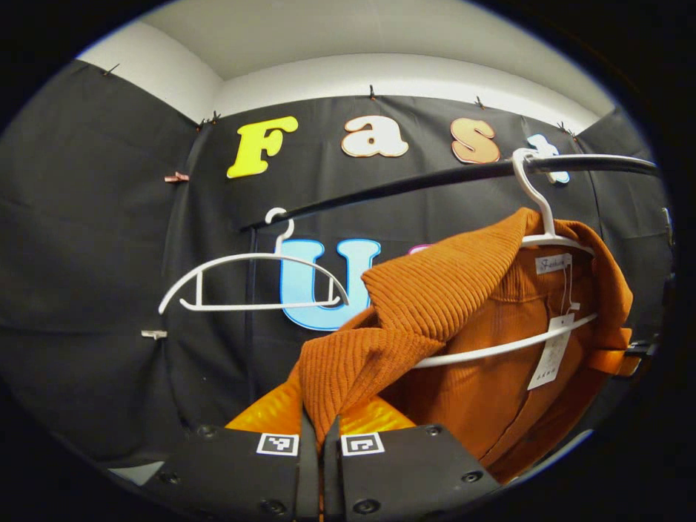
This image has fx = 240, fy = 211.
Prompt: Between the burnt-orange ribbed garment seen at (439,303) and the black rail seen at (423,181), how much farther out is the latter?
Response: Close to 10.5 centimeters.

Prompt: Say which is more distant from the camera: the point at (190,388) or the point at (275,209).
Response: The point at (190,388) sits farther back.

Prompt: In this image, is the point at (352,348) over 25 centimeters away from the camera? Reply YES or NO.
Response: NO

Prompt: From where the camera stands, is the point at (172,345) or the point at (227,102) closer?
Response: The point at (172,345) sits closer.

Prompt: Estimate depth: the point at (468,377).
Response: 13.6 centimeters or so.

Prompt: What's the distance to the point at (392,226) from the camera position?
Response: About 67.3 centimeters from the camera.

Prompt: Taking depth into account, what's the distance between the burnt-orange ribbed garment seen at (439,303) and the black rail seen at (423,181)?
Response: Looks like 15.8 centimeters.

